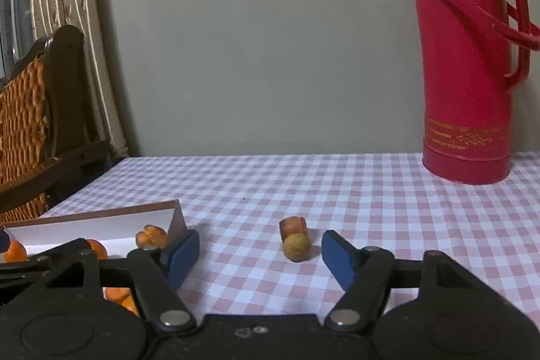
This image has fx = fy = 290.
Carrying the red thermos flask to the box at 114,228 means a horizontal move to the left in the frame.
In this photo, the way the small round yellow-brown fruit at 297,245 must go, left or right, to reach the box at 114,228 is left.
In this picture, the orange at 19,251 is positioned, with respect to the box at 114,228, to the left.
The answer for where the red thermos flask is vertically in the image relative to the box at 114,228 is up.
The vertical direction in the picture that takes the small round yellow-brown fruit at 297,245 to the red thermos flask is up.
